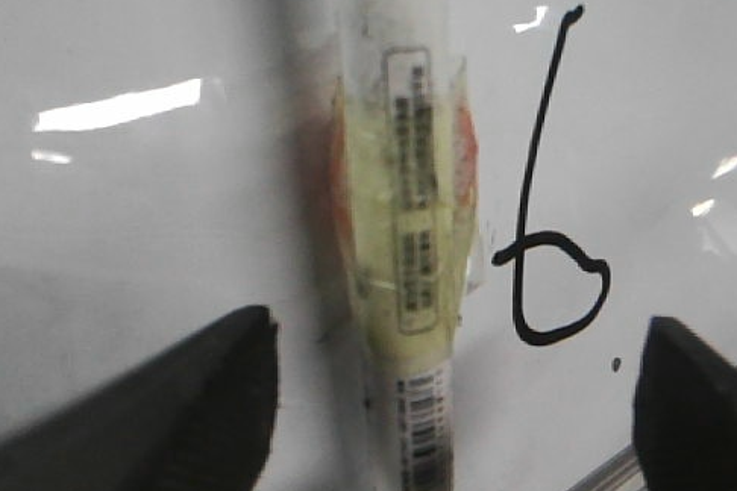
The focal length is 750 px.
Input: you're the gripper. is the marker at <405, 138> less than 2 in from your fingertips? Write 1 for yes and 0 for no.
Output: 1
